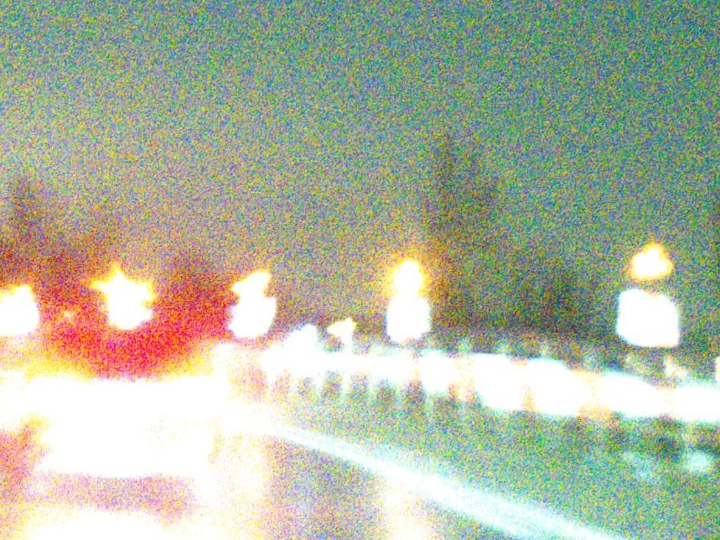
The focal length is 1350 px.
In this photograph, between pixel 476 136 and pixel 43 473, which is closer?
pixel 43 473

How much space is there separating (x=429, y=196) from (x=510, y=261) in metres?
1.83

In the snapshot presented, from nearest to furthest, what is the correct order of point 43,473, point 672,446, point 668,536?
point 43,473 < point 668,536 < point 672,446

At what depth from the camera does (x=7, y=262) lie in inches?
1776

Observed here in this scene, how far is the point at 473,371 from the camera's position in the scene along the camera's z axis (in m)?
21.6

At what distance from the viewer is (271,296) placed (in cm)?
3195

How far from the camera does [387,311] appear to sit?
972 inches

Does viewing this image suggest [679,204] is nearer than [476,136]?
Yes

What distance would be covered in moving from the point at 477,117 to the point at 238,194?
28.4 ft

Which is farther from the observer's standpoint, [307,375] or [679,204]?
[307,375]

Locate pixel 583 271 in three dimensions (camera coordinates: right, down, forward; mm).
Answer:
(2828, 21, 17270)

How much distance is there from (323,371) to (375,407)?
122 inches

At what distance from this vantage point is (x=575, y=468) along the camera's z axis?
1691 cm

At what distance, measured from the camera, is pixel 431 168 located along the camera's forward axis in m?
24.5

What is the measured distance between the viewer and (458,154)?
970 inches

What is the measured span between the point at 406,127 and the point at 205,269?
8941 mm

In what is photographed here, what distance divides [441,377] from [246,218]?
10.3 metres

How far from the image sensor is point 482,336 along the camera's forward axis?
24.8 m

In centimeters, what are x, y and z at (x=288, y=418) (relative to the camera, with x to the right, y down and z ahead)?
(-170, 335, 3188)

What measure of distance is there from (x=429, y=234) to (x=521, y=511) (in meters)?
11.9

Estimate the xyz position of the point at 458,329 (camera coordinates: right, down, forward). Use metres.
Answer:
(1.77, 1.04, 24.57)

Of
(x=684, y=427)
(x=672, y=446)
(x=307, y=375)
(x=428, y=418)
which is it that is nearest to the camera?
(x=684, y=427)

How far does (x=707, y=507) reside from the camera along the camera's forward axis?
522 inches
